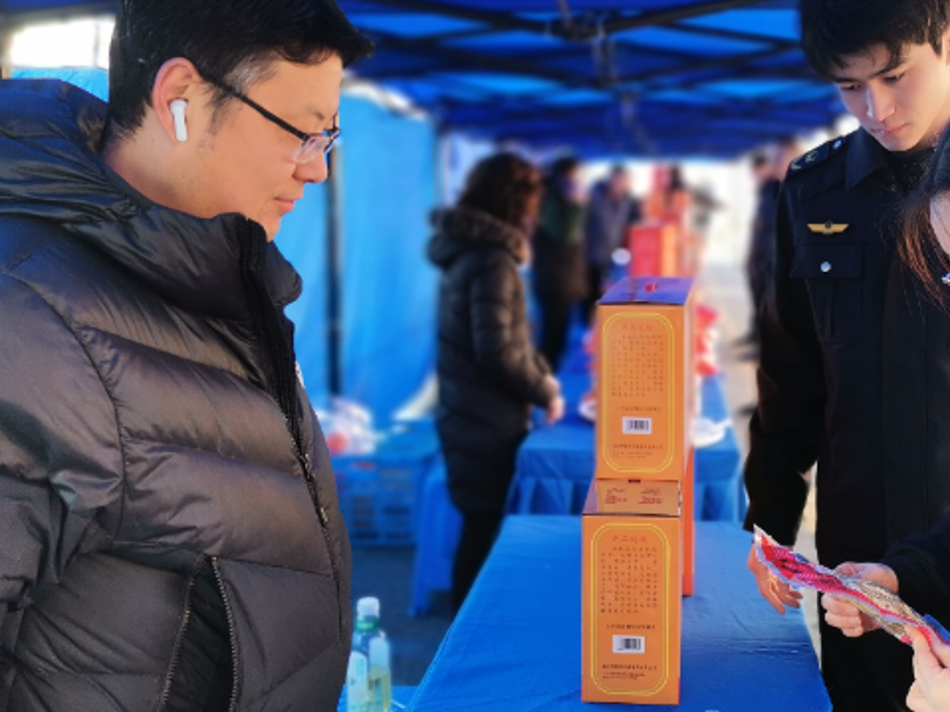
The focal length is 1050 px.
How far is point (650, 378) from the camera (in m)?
1.947
